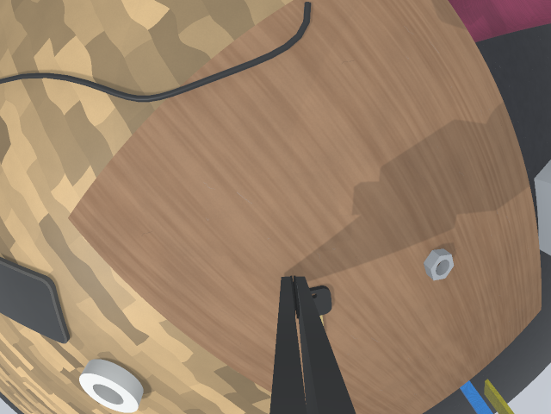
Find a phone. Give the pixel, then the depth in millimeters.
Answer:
[31, 301], 149 millimeters

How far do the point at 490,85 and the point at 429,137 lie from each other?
7.4cm

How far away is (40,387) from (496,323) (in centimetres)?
56.6

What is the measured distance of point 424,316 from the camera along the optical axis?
0.182 m

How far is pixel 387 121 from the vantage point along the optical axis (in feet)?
0.452

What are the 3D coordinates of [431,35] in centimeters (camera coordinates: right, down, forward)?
(9.8, -10.7, 12.3)

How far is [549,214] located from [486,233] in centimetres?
168.5

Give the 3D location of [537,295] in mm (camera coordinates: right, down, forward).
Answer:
(321, 108, 201)

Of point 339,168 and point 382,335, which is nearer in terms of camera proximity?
point 339,168

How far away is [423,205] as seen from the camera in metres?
0.154

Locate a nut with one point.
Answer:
[442, 267]

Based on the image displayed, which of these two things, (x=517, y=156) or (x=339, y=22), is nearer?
(x=339, y=22)

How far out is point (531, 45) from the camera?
2.670ft

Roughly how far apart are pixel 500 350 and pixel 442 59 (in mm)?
346

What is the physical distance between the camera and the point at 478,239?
0.166m

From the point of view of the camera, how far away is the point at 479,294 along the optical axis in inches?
7.22

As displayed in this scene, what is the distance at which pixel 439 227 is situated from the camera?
0.160 metres

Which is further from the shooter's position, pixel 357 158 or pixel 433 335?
pixel 433 335

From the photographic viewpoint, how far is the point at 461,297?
0.181 meters
